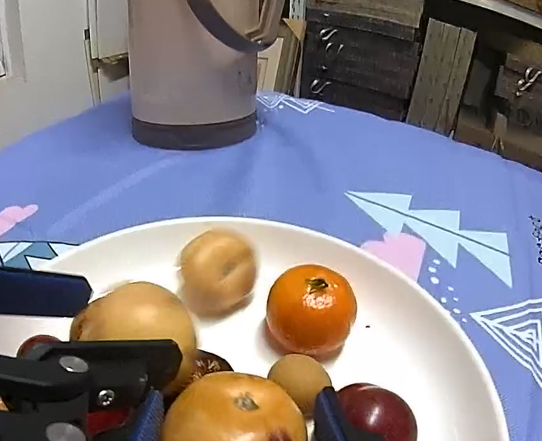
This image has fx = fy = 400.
Operator: In terms of distance from the camera, does the surface at (28, 388) exceed the surface at (471, 261)? (yes/no)
Robot: No.
Operator: How distant is the surface at (471, 261) from the surface at (28, 388)? In mm, please.
Robot: About 318 mm.
Operator: Going by depth from the camera, is the surface at (107, 147) the nearer one relative to the surface at (477, 336)? (yes/no)
Robot: No.
Operator: From this vantage point, how far off is the surface at (240, 159)? In mm, please.
Robot: About 421 mm.
Operator: What depth would a depth sensor at the camera report for the surface at (485, 76)? In mm, please.
Robot: About 1410 mm.
Operator: Distance of the surface at (131, 17) from the lens? In mm, please.
Robot: About 395 mm.
